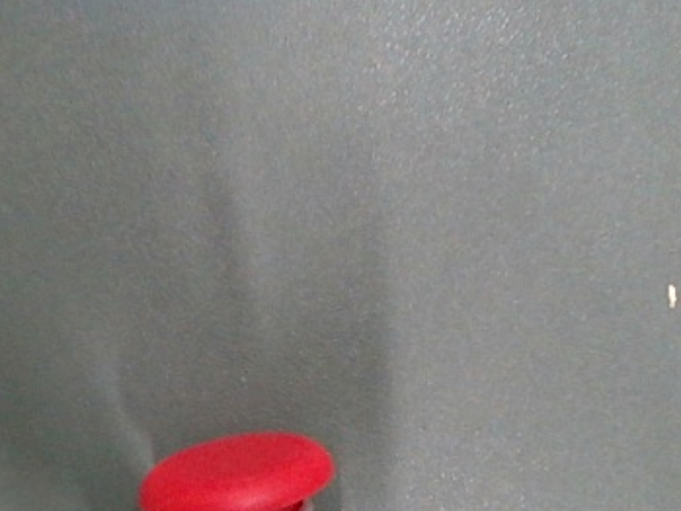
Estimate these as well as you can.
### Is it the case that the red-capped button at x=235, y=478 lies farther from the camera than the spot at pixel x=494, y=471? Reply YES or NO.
NO

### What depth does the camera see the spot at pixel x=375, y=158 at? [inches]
6.8 inches

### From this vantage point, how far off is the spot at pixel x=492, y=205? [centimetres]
17.4 centimetres

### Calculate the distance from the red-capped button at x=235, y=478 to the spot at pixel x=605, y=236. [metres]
0.099 metres

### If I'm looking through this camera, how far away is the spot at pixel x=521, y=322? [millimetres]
174 millimetres

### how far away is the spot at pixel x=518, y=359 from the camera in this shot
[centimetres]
17.4 centimetres

